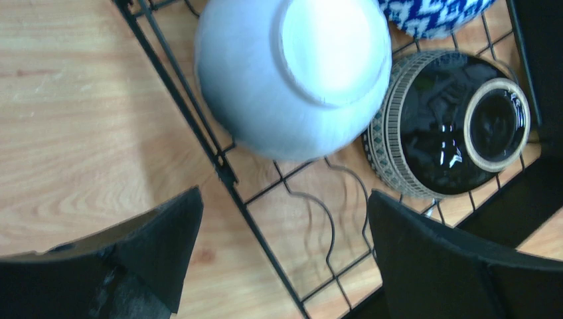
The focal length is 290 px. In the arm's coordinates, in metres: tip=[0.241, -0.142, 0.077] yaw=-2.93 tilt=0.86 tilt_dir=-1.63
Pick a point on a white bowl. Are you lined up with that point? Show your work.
White bowl: pixel (294, 54)
Where the gripper would land if it went straight down: (256, 178)
Offset right in the image ≈ -0.005 m (measured in the arm's xy plane; from this camera angle, the point appears right of the landing spot)
Offset up in the image ≈ 0.064 m
Image right, in the arm's axes = (cos(yaw), sin(yaw)) = (cos(-2.93), sin(-2.93)) = (-0.978, -0.210)
Image up, in the arm's axes = (-sin(yaw), cos(yaw)) = (0.210, -0.978)
Move = offset right × image right + offset up × image up = -0.005 × (-0.978, -0.210) + 0.064 × (0.210, -0.978) = (0.018, -0.062) m
New position = tip + move = (0.241, -0.142) + (0.018, -0.062) = (0.259, -0.204) m
Length of the move = √(0.018² + (-0.062)²) = 0.065 m
Lined up (within 0.02 m)? 0.065 ≥ 0.02, so no
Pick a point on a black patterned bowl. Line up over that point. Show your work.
Black patterned bowl: pixel (446, 133)
Where the gripper would land if it went straight down: (256, 178)
Offset right in the image ≈ 0.095 m
Offset up in the image ≈ 0.035 m
Image right, in the arm's axes = (cos(yaw), sin(yaw)) = (cos(-2.93), sin(-2.93)) = (-0.978, -0.210)
Image up, in the arm's axes = (-sin(yaw), cos(yaw)) = (0.210, -0.978)
Move = offset right × image right + offset up × image up = 0.095 × (-0.978, -0.210) + 0.035 × (0.210, -0.978) = (-0.086, -0.054) m
New position = tip + move = (0.241, -0.142) + (-0.086, -0.054) = (0.155, -0.196) m
Length of the move = √((-0.086)² + (-0.054)²) = 0.102 m
Lined up before the move (within 0.02 m)? 0.102 ≥ 0.02, so no
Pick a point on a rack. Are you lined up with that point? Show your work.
Rack: pixel (196, 119)
Where the gripper would land if it went straight down: (256, 178)
Offset right in the image ≈ -0.043 m
Offset up in the image ≈ 0.042 m
Image right, in the arm's axes = (cos(yaw), sin(yaw)) = (cos(-2.93), sin(-2.93)) = (-0.978, -0.210)
Image up, in the arm's axes = (-sin(yaw), cos(yaw)) = (0.210, -0.978)
Move = offset right × image right + offset up × image up = -0.043 × (-0.978, -0.210) + 0.042 × (0.210, -0.978) = (0.051, -0.032) m
New position = tip + move = (0.241, -0.142) + (0.051, -0.032) = (0.292, -0.174) m
Length of the move = √(0.051² + (-0.032)²) = 0.060 m
Lined up (within 0.02 m)? 0.060 ≥ 0.02, so no
